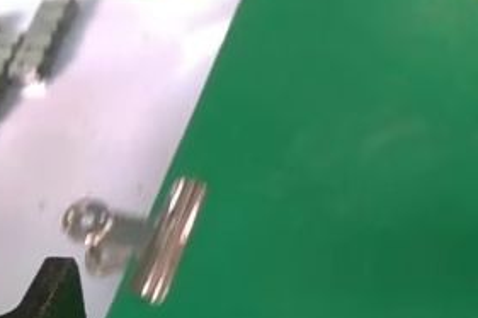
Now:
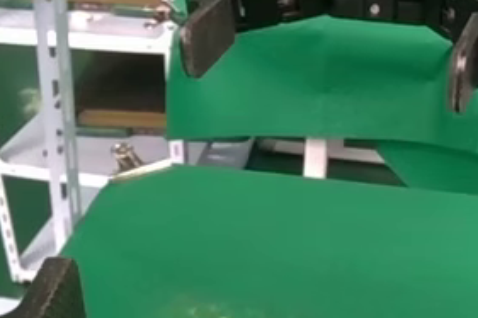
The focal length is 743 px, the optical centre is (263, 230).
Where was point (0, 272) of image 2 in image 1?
hidden
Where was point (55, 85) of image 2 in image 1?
out of view
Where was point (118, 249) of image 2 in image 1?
out of view
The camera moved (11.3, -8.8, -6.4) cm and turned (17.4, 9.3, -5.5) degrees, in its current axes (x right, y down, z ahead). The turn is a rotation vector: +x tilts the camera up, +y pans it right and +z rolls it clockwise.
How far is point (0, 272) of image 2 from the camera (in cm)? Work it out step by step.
Same point in image 1: hidden, so can't triangulate
Estimated depth ≈ 184.6 cm
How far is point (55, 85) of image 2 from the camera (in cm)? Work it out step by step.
Same point in image 1: out of view, so can't triangulate
Estimated depth ≈ 69.4 cm
